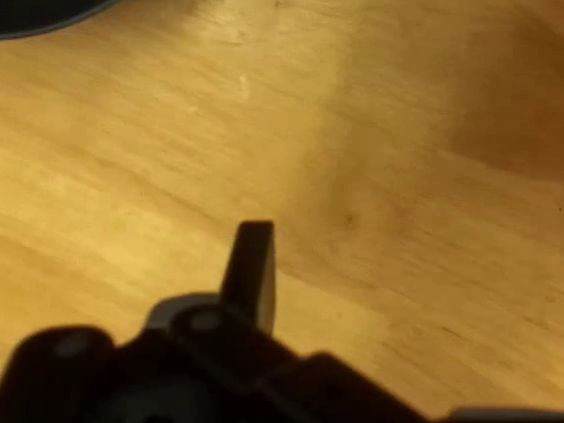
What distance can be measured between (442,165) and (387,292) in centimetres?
6.3

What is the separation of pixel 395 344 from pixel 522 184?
0.092 metres

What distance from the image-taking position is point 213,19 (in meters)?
0.307

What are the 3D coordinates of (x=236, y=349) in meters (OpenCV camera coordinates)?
(-0.006, 0.020, 0.110)

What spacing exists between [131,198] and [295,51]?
0.097m

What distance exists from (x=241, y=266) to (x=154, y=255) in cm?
20.5

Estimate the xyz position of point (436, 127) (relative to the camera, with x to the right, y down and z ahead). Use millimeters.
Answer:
(66, -36, 309)

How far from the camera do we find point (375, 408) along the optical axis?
0.291 ft

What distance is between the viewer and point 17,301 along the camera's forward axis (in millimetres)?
348

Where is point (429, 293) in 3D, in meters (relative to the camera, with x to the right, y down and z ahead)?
(0.066, 0.037, 0.328)

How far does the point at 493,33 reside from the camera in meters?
0.297

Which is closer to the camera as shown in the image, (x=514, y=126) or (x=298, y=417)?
(x=298, y=417)

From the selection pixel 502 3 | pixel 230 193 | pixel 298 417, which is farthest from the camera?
pixel 230 193

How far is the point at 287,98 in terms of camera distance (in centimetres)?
31.2

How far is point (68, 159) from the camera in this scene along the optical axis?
1.078 feet

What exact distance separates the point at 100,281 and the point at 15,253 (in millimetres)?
39

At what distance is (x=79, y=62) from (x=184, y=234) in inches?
3.39

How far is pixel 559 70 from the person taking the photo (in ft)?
0.977

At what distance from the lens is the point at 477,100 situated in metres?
0.305

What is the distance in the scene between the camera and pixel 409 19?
0.982 feet

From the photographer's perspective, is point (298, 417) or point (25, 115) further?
point (25, 115)

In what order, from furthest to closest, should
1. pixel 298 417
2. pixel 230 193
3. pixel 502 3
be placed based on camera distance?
pixel 230 193
pixel 502 3
pixel 298 417
